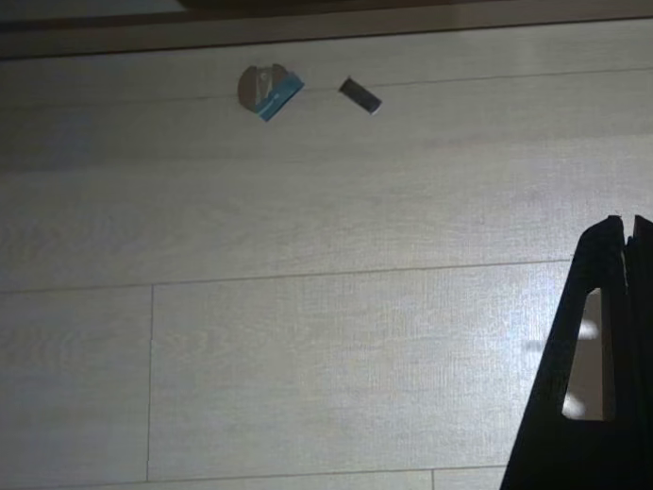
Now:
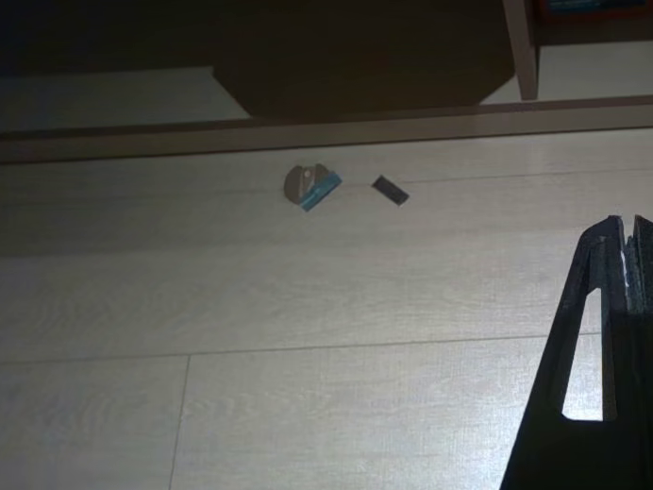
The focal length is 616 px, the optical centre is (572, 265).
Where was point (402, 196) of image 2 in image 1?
[374, 103]
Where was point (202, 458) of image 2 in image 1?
[179, 394]
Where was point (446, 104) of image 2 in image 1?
out of view
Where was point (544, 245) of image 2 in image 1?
[536, 159]
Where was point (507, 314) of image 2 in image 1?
[496, 239]
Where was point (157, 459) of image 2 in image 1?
[131, 395]
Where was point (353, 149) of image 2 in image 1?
[314, 45]
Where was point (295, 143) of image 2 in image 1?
[246, 39]
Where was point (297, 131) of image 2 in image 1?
[245, 26]
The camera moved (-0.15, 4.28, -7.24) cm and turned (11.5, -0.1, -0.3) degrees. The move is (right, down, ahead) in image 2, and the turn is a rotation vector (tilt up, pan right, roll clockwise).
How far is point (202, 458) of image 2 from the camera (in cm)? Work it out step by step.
Same point in image 1: (179, 394)
Lens distortion: small
Without the rotation = (179, 394) rotated by (-11.5, 0.1, 0.3) degrees = (154, 528)
Parallax in y = 528 - 458 = 70 px
Pixels from centre = 528 - 265 = 263 px
Depth = (focal length * move down - pixels from centre * move ahead) / parallax = (616 * 4.28 - 263 * (-7.24)) / 70 = (2636.48 - (-1904.12)) / 70 = 4540.6 / 70 = 64.9 cm
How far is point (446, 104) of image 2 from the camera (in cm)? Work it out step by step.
Same point in image 1: out of view, so can't triangulate
Depth by eye: about 69.4 cm
